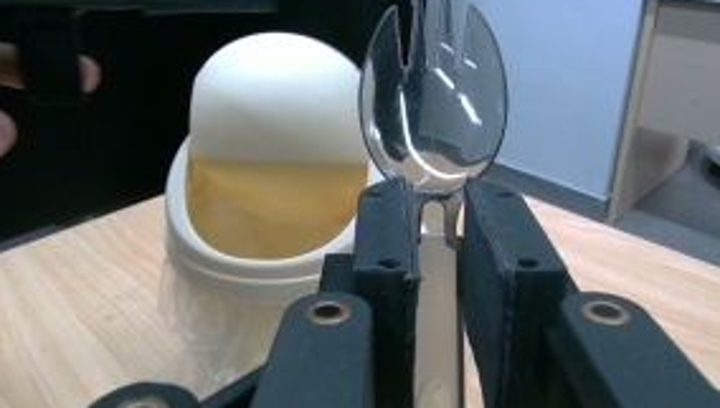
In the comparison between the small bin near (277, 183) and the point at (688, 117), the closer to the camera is the small bin near (277, 183).
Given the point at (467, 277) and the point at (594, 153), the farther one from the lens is the point at (594, 153).
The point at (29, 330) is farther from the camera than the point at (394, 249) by 36.3 cm.
